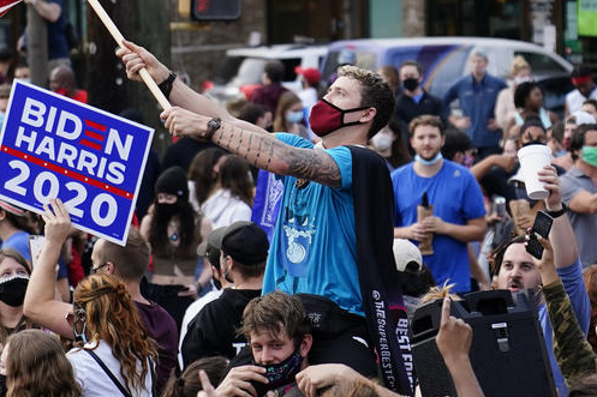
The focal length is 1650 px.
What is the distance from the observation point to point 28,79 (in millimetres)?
15810

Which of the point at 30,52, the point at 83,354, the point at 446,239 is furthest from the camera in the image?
the point at 30,52

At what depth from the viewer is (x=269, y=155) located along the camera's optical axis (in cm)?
634

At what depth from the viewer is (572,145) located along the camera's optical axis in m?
11.3

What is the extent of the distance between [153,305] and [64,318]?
1.50ft

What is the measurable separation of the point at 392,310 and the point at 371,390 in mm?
1186

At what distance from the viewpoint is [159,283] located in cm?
951

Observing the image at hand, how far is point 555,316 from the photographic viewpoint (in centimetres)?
710

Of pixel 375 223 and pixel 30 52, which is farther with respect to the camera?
pixel 30 52

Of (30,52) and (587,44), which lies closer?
(30,52)

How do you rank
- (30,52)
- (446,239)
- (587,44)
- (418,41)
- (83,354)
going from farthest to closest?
(587,44)
(418,41)
(30,52)
(446,239)
(83,354)

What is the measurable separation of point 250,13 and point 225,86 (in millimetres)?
8835

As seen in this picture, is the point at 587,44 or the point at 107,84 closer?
the point at 107,84

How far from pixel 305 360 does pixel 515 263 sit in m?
1.63

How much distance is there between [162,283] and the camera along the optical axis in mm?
9499

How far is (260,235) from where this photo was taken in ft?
24.0

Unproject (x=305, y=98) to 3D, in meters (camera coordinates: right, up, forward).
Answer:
(0.09, 1.22, 20.23)

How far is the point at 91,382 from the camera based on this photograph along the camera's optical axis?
646 centimetres

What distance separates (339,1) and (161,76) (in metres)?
26.8

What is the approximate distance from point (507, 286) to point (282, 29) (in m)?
26.9

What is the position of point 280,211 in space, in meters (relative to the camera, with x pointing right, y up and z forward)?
(-0.08, -0.06, 6.90)

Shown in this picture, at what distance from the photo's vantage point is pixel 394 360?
649 cm

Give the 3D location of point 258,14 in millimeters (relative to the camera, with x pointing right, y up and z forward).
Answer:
(-816, 3786, 33947)
